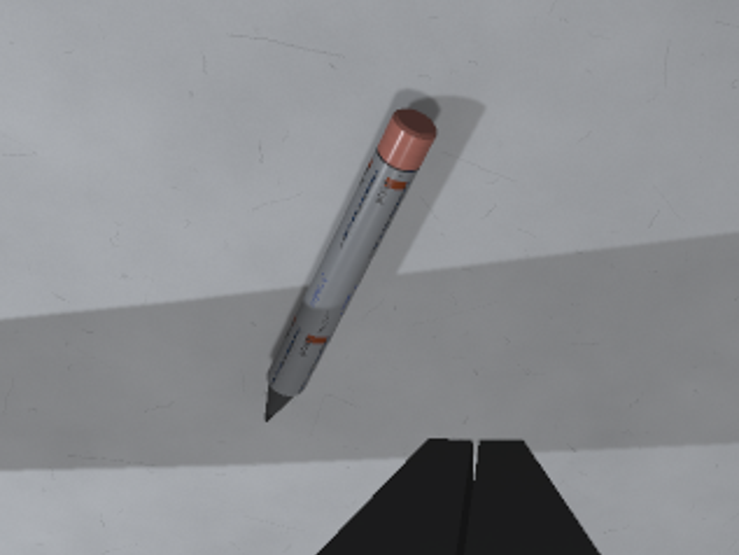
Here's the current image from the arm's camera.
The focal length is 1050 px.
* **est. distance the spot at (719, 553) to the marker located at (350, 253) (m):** 0.220
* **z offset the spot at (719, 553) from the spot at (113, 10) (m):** 0.139
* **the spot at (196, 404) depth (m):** 0.372
